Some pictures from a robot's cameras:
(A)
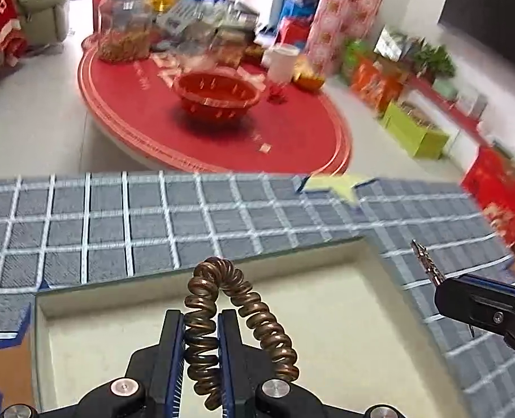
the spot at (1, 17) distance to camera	49 in.
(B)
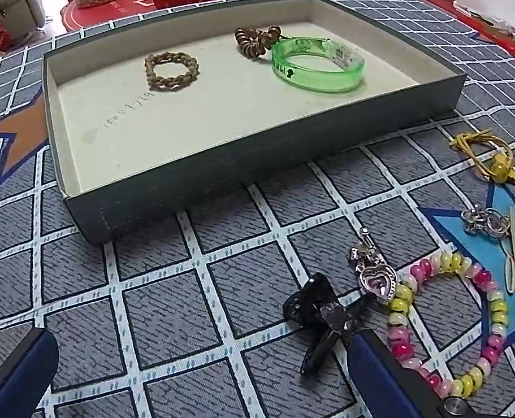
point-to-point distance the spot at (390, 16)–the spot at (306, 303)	18 in.
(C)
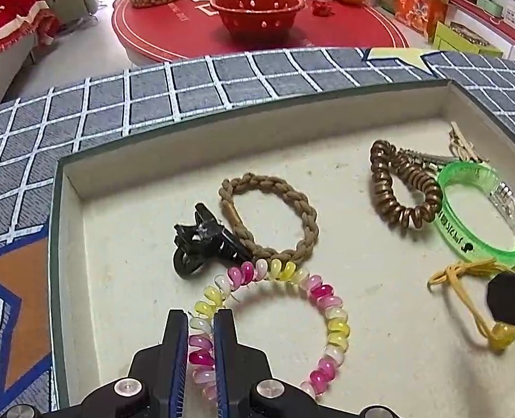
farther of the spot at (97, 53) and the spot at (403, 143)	The spot at (97, 53).
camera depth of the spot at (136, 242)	7 in.
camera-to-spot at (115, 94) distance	11 in.
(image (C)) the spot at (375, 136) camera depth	9 in.
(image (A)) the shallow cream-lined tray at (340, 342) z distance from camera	10 in.
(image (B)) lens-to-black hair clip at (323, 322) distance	5 in.
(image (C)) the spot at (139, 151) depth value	7 in.
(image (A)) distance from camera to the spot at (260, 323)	5 in.
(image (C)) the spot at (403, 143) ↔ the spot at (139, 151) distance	7 in.
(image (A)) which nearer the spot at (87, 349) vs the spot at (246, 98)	The spot at (87, 349).
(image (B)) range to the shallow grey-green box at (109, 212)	6 in.
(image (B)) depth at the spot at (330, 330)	5 in.
